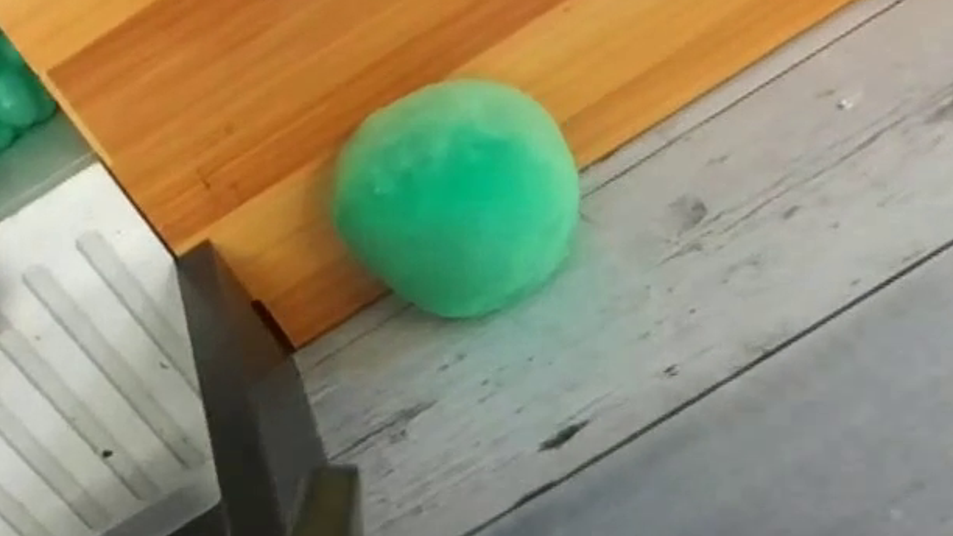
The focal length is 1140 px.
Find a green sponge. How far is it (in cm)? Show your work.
Location: (453, 183)
Endpoints: (405, 98), (513, 302)
Apparent size = √((513 − 405)² + (302 − 98)²) = 231 px
Real size ≈ 6.6 cm
Depth = focal length × real size / apparent size = 1140 × 6.6 / 231 = 32.6 cm
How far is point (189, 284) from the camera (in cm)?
33.7
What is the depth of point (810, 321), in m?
0.270
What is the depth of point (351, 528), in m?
0.136
